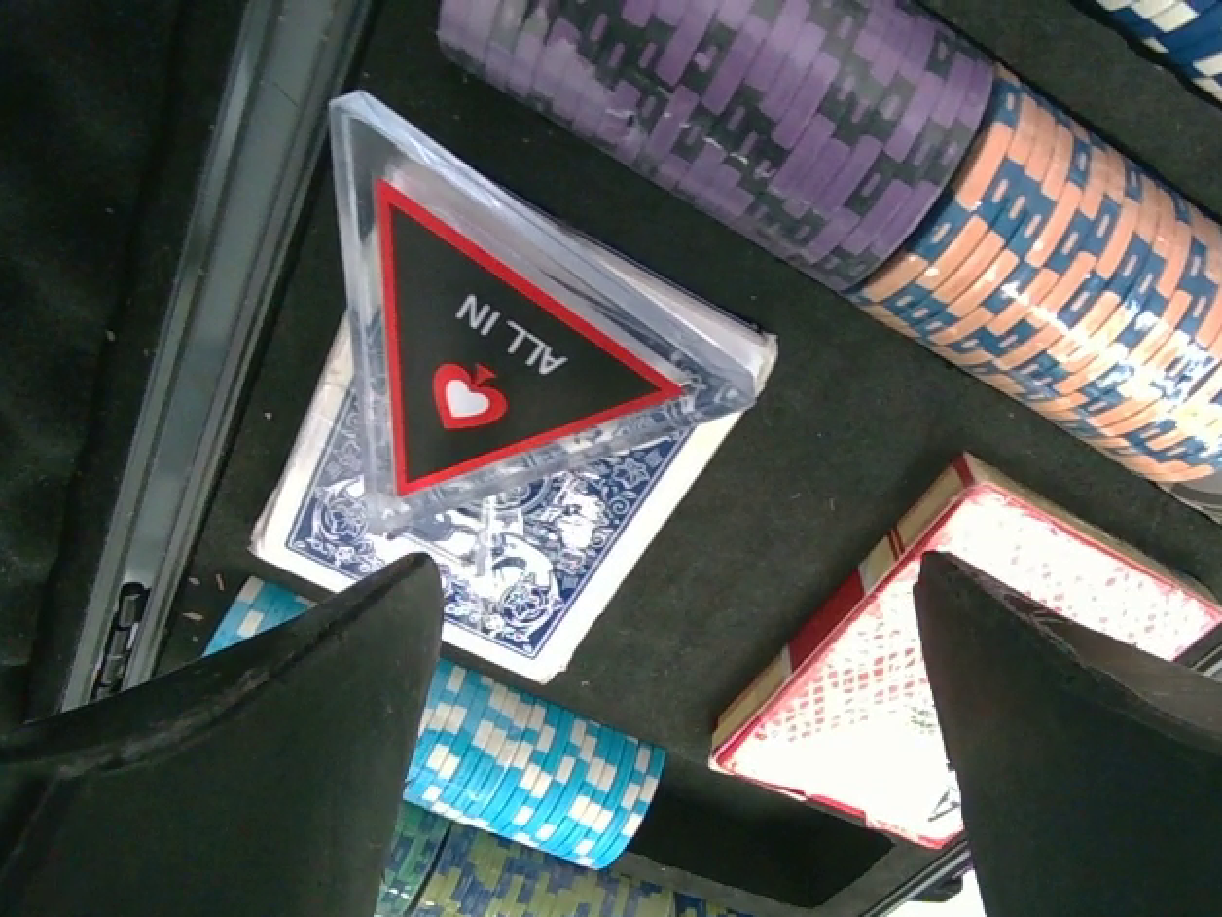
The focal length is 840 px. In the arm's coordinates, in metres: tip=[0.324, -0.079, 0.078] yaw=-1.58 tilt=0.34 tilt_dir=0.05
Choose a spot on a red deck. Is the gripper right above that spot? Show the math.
Red deck: pixel (872, 690)
Where the gripper would land: (679, 520)
Error right in the image: about 0.041 m
Error up in the image: about -0.039 m
Image right, in the arm's axes = (cos(yaw), sin(yaw)) = (cos(-1.58), sin(-1.58)) = (-0.009, -1.000)
Image up, in the arm's axes = (-sin(yaw), cos(yaw)) = (1.000, -0.009)
Move = error right * image right + error up * image up = 0.041 * (-0.009, -1.000) + (-0.039) * (1.000, -0.009) = (-0.039, -0.041) m
Goal = tip + move = (0.324, -0.079) + (-0.039, -0.041) = (0.285, -0.120) m
Distance to move = sqrt((-0.039)^2 + (-0.041)^2) = 0.057 m
Lined up (within 0.02 m)? 0.057 >= 0.02, so no
